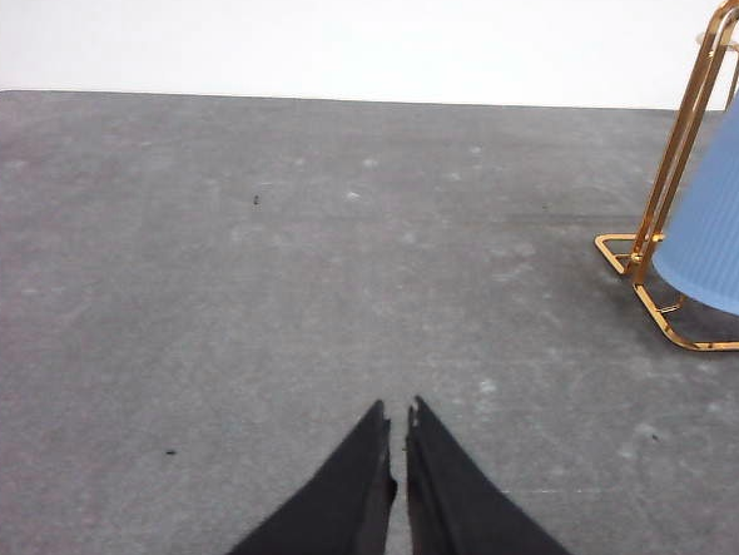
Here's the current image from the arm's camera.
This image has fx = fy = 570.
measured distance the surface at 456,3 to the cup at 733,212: 0.484 meters
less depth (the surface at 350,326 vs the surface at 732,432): The surface at 732,432
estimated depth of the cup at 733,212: 0.263 meters
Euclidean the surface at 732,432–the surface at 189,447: 0.255 meters
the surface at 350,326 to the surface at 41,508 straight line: 0.167 meters
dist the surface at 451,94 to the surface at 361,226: 0.346 meters
